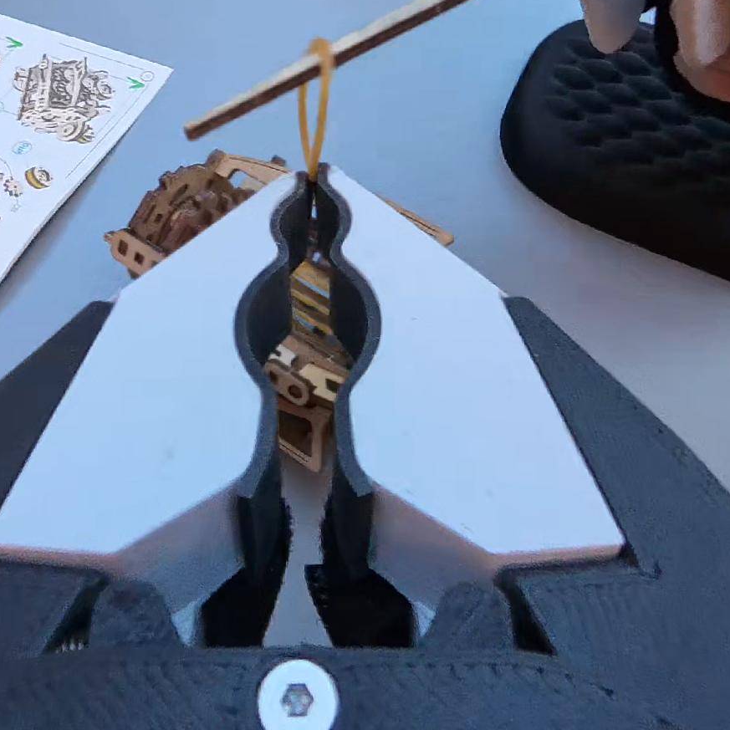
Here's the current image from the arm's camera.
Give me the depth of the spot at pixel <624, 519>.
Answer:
7.3 centimeters.
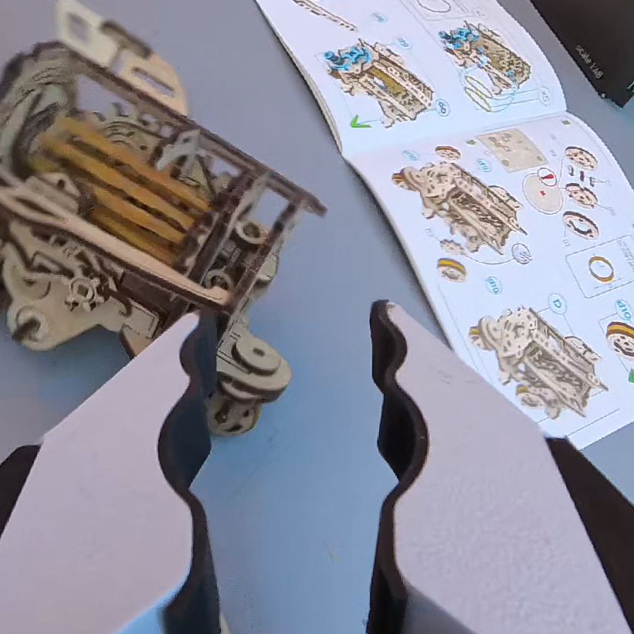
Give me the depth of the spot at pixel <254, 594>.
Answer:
18.1 centimeters.
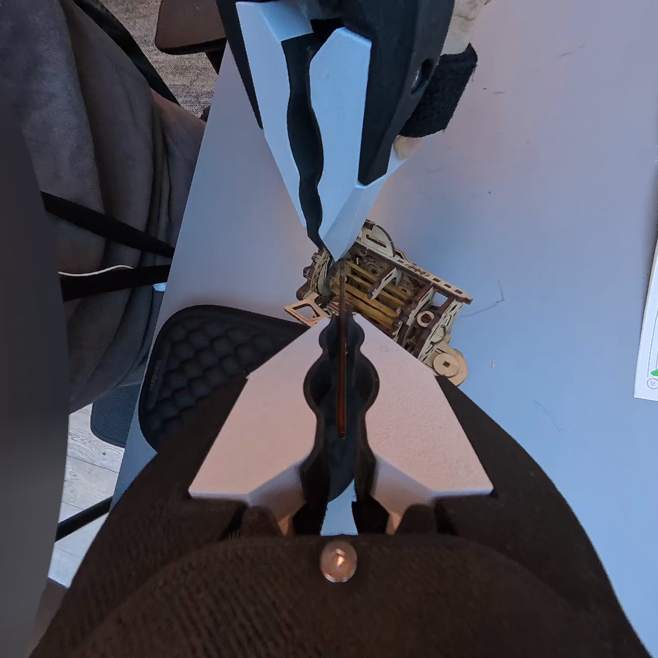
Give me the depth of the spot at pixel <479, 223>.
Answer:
21.9 centimeters.
